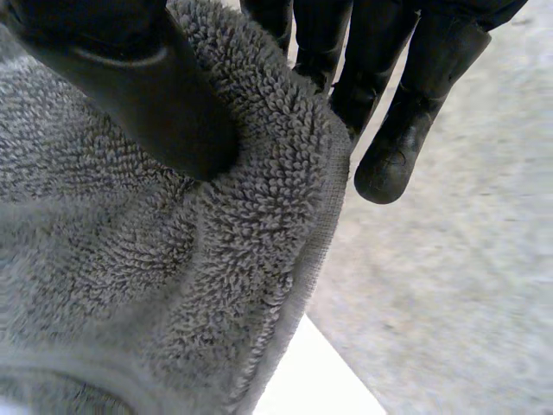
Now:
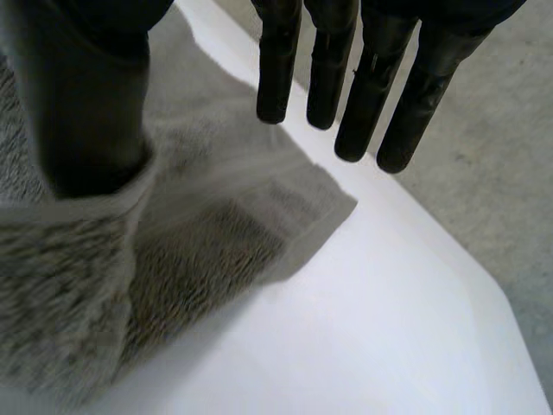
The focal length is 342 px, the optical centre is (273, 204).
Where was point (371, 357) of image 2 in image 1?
out of view
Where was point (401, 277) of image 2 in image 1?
out of view
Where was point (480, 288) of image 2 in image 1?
out of view
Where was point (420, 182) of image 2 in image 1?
[350, 346]
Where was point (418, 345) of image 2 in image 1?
out of view
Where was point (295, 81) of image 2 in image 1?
hidden
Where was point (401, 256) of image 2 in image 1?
out of view
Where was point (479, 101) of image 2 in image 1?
[403, 276]
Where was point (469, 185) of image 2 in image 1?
[398, 356]
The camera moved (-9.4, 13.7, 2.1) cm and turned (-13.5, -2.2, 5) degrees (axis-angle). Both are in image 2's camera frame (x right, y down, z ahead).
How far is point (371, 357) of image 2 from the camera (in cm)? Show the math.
Match in image 1: out of view, so can't triangulate
Depth by eye ≈ 24.7 cm
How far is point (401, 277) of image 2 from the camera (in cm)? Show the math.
Match in image 1: out of view, so can't triangulate
Depth by eye ≈ 37.4 cm
